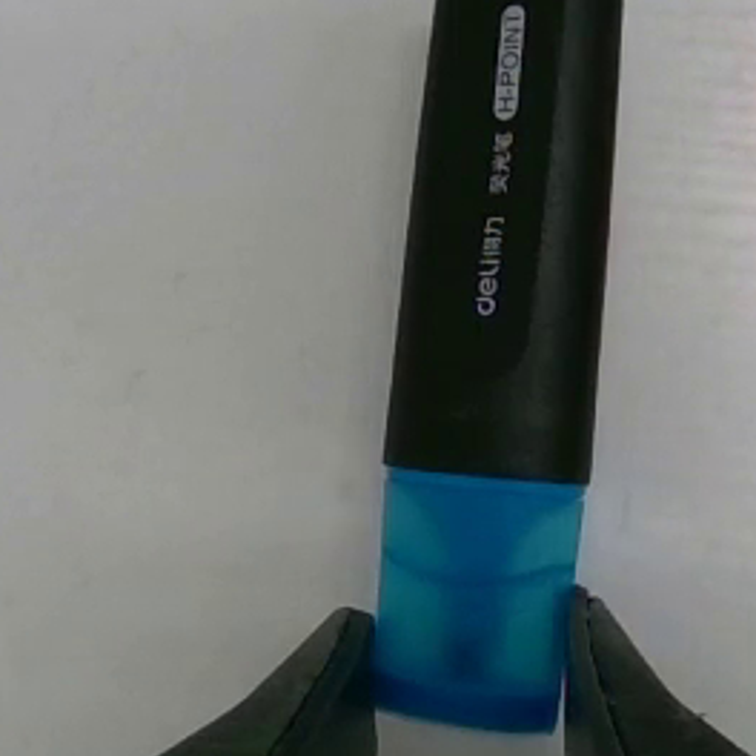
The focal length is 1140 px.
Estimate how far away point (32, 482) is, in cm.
18.8
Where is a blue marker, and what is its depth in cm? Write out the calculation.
Location: (491, 422)
Edges: (403, 297), (600, 316)
Apparent span = sqrt((600 - 403)^2 + (316 - 297)^2) = 198 px
Physical span: about 2.4 cm
Depth = focal length * physical span / apparent span = 1140 * 2.4 / 198 = 13.8 cm
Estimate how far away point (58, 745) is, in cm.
18.8
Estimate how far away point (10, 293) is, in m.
0.188
